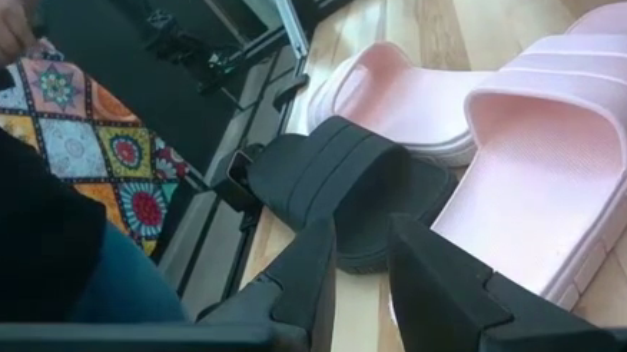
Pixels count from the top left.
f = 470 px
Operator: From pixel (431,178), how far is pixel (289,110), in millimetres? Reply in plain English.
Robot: Straight-line distance, pixel (431,178) to pixel (289,110): 343 millimetres.
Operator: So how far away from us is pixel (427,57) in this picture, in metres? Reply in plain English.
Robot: The camera is separated from pixel (427,57) by 0.476 metres.
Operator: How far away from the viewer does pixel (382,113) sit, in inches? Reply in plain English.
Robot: The depth of pixel (382,113) is 15.8 inches.
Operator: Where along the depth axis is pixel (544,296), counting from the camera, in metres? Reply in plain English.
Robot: The camera is separated from pixel (544,296) by 0.205 metres.
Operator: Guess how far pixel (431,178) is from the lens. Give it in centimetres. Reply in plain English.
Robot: From where the picture was taken, pixel (431,178) is about 30.7 centimetres away.
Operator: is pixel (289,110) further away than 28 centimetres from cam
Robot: yes
